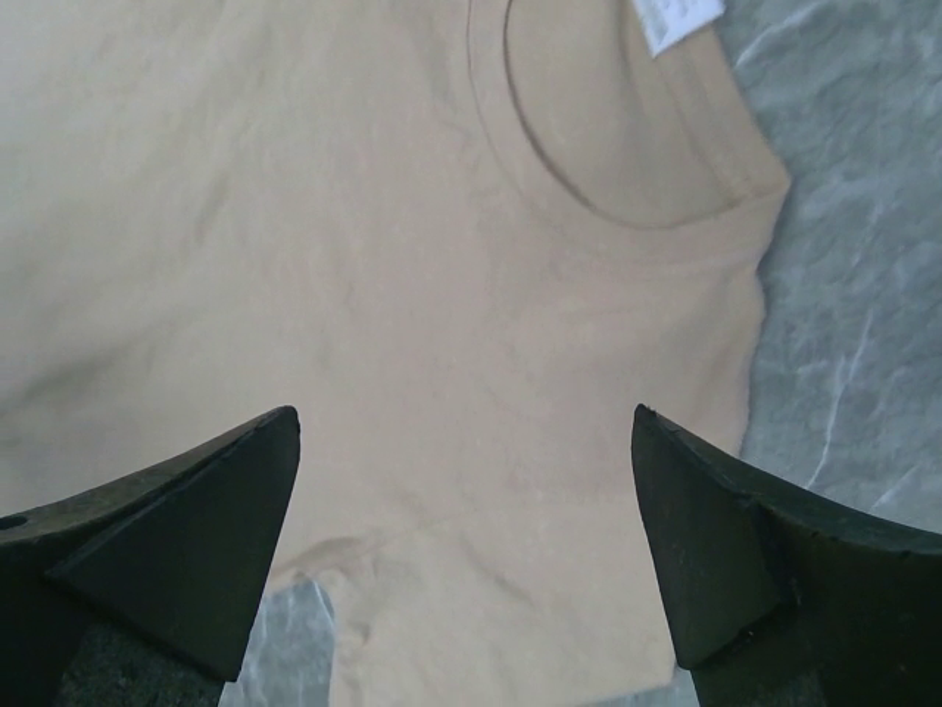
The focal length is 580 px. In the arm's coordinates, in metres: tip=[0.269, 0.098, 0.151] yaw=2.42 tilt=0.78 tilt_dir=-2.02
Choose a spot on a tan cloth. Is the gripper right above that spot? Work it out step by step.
Tan cloth: pixel (302, 202)
Where the gripper would land: (549, 352)
Error right in the image ≈ -0.130 m
Error up in the image ≈ 0.076 m
Image right, in the arm's axes = (cos(yaw), sin(yaw)) = (cos(2.42), sin(2.42)) = (-0.751, 0.661)
Image up, in the arm's axes = (-sin(yaw), cos(yaw)) = (-0.661, -0.751)
Move = error right · image right + error up · image up = -0.130 · (-0.751, 0.661) + 0.076 · (-0.661, -0.751) = (0.047, -0.143) m
New position = tip + move = (0.269, 0.098) + (0.047, -0.143) = (0.316, -0.045) m
Length of the move = √(0.047² + (-0.143)²) = 0.151 m
Lined up (within 0.02 m)? 0.151 ≥ 0.02, so no
